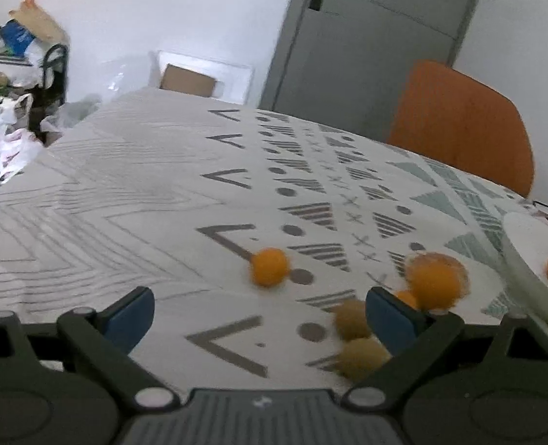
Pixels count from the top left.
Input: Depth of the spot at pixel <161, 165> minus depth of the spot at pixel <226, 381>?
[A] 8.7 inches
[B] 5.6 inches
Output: [B]
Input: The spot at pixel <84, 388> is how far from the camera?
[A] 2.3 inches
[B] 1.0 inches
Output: [A]
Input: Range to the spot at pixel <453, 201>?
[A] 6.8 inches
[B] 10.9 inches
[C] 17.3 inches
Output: [C]
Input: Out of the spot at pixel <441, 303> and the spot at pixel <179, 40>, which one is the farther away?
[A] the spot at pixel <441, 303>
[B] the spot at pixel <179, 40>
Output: [B]
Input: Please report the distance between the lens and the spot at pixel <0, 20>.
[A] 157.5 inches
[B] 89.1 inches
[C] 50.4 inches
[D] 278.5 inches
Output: [C]
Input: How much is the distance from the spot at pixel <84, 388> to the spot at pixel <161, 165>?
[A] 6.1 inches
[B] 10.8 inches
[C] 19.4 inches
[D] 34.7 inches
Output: [B]
